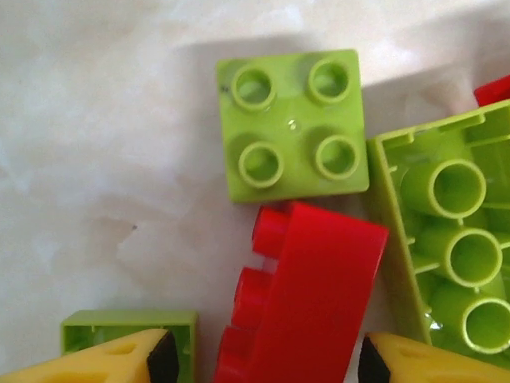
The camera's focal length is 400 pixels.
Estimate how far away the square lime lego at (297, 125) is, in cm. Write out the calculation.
Physical size: about 3.0 cm
Edges: (222, 132), (363, 119)
Apparent size = sqrt((363 - 222)^2 + (132 - 119)^2) = 142 px
Depth = focal length * physical size / apparent size = 400 * 3.0 / 142 = 8.5 cm
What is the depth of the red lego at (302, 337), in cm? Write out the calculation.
Physical size: about 2.4 cm
Edges: (232, 317), (351, 352)
Apparent size = sqrt((351 - 232)^2 + (352 - 317)^2) = 124 px
Depth = focal length * physical size / apparent size = 400 * 2.4 / 124 = 7.7 cm
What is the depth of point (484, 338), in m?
0.091
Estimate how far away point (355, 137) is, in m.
0.086
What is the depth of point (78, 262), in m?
0.105
